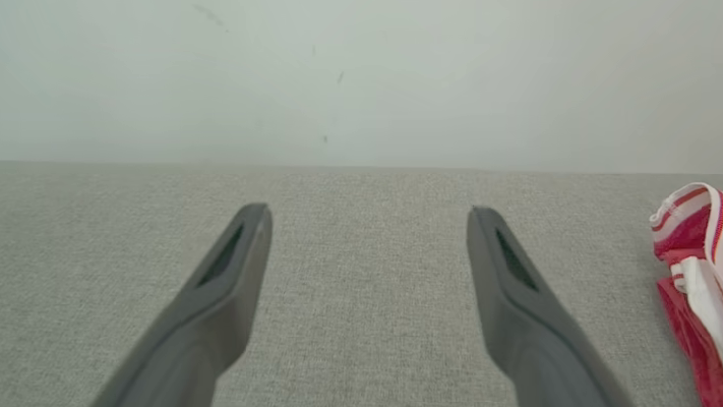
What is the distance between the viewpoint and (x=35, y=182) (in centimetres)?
42.9

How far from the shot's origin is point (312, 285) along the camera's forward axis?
290 mm

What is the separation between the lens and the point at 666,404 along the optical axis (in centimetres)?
21.9

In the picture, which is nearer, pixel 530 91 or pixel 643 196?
pixel 643 196

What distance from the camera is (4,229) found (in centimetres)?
35.7

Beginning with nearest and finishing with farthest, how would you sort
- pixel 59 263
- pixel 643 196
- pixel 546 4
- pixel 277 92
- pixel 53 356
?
pixel 53 356 < pixel 59 263 < pixel 643 196 < pixel 546 4 < pixel 277 92

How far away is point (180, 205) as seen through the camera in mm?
379

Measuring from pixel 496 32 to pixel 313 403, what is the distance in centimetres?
50.8

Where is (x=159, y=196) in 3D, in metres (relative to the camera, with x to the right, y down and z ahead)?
(-0.158, -0.005, 0.394)

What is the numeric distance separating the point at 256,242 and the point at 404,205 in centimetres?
27.6

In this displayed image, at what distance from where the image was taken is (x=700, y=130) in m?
0.62

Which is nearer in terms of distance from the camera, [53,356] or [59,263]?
[53,356]

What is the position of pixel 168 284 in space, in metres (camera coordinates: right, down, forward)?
(-0.113, 0.047, 0.295)

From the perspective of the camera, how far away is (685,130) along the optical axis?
2.054ft

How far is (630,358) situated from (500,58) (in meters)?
0.45

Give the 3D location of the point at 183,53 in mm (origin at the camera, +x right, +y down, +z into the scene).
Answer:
(-235, -198, 658)

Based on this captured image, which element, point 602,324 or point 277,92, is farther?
point 277,92

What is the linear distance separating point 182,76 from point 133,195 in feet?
1.09

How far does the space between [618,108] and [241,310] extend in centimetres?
65.5

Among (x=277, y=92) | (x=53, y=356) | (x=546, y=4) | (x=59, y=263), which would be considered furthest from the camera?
(x=277, y=92)

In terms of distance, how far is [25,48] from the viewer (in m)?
0.68

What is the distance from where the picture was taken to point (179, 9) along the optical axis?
2.061 feet

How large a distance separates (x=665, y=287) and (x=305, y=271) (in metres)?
0.20
